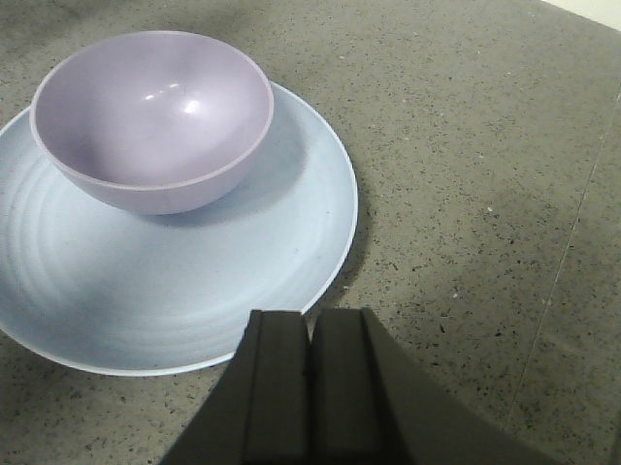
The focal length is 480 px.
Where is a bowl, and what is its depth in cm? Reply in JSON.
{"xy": [151, 118], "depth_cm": 33.7}
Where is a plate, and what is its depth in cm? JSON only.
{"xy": [111, 291], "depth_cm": 26.7}
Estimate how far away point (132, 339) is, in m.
0.25
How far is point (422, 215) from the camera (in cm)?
33.0
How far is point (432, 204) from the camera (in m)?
0.34
